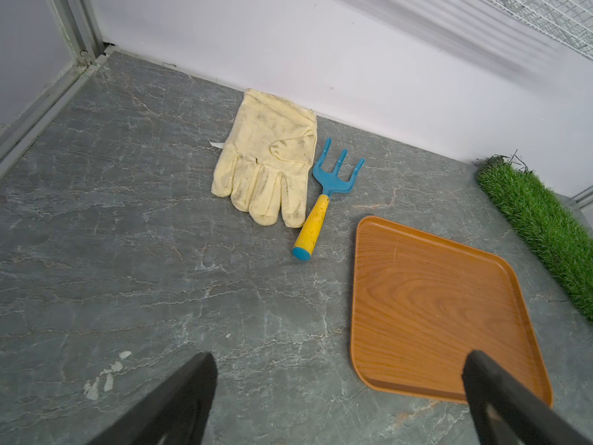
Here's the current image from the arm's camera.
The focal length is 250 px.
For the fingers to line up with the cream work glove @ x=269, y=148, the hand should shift 0.102 m left.
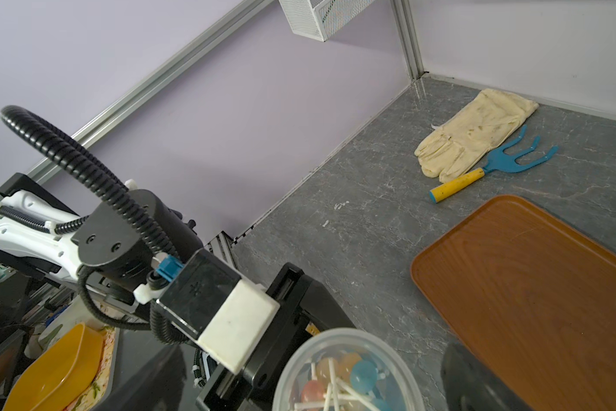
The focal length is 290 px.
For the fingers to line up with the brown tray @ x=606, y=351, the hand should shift 0.339 m right.
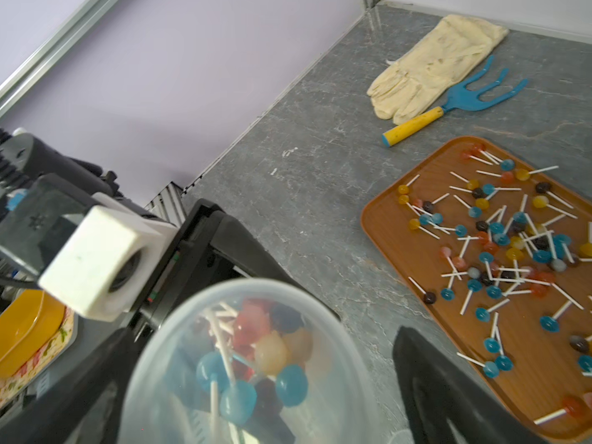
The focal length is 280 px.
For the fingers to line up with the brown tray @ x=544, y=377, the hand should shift 0.291 m right.
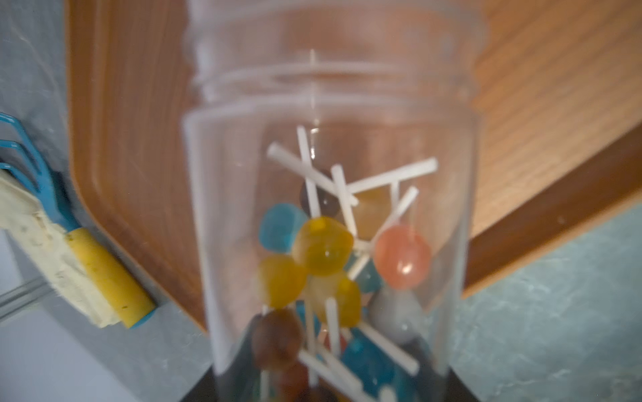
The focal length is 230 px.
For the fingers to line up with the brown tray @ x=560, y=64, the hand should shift 0.068 m right.
